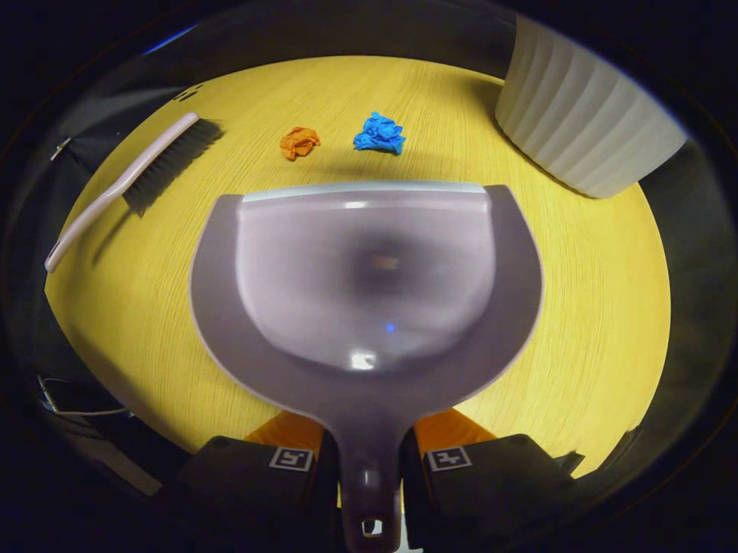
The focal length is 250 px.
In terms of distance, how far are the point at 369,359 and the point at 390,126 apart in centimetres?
21.1

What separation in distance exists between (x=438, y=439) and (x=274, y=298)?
0.135 metres

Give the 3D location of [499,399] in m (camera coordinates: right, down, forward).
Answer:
(0.092, 0.097, 0.134)

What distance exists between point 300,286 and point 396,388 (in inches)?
3.70

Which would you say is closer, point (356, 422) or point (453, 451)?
point (453, 451)

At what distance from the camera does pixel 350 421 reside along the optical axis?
10.0 cm

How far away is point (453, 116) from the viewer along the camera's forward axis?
0.691 ft

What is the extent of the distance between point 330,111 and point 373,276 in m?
0.224

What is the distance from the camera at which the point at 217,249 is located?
0.147m

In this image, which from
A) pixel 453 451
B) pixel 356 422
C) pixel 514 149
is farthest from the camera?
pixel 514 149

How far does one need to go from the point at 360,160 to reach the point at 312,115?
11.2 centimetres

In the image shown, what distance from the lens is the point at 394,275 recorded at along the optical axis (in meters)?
0.158

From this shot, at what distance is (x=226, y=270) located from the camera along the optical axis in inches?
5.93

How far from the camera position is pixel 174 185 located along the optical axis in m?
0.197

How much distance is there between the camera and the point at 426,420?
97 mm

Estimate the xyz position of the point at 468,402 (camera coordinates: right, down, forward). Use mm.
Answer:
(68, 96, 136)

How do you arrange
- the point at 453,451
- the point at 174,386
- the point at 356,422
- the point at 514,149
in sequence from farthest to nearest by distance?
1. the point at 514,149
2. the point at 174,386
3. the point at 356,422
4. the point at 453,451

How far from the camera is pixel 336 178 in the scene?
0.185 meters

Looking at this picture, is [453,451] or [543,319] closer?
[453,451]

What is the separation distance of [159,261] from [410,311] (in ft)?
0.752

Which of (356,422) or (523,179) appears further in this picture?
(523,179)

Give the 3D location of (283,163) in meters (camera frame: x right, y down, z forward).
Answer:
(-0.078, -0.117, 0.193)

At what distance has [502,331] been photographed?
126 millimetres
